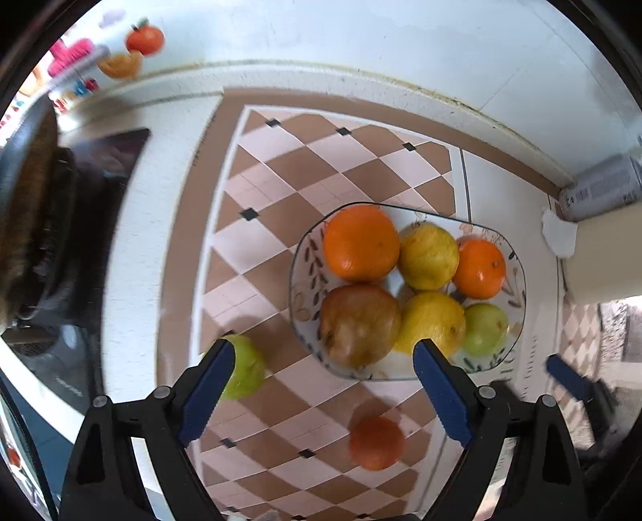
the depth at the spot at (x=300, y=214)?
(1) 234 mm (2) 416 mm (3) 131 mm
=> 1
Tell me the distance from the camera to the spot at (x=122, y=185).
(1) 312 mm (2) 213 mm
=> 2
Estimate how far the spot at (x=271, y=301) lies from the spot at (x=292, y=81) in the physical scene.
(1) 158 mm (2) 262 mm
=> 2
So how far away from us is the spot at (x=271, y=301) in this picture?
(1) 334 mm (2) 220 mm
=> 2
